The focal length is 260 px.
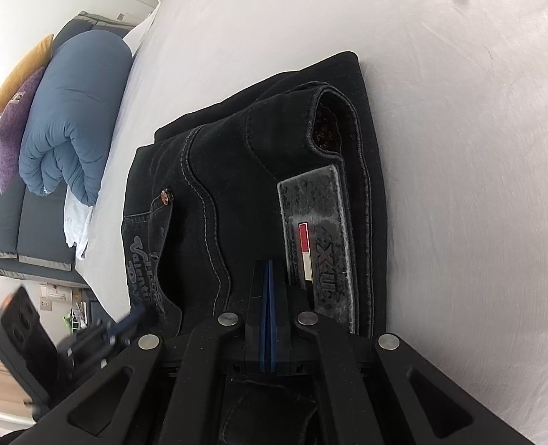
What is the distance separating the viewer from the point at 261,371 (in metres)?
0.07

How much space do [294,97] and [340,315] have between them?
93 mm

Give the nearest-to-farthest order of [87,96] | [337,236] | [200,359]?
[200,359], [337,236], [87,96]

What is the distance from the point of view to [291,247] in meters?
0.11

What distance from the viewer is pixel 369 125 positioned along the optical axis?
10.1 centimetres

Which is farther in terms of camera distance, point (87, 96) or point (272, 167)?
point (87, 96)

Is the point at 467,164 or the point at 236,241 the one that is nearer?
the point at 467,164

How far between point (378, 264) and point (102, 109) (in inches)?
40.72

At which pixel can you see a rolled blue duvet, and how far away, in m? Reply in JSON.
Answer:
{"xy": [69, 116], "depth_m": 0.637}

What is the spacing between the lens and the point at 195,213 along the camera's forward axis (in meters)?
0.16

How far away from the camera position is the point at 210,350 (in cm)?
6.4

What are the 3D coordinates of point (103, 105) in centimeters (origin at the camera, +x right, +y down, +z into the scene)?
(-64.8, -43.1, 73.8)

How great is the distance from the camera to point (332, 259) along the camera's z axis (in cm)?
9.7

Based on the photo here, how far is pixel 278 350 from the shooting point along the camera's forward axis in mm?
71

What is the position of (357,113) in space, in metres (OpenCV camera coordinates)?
(0.036, -0.047, 0.101)

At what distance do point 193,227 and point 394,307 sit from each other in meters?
0.13

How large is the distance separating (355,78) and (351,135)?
0.113 feet

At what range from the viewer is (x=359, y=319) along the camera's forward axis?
93mm
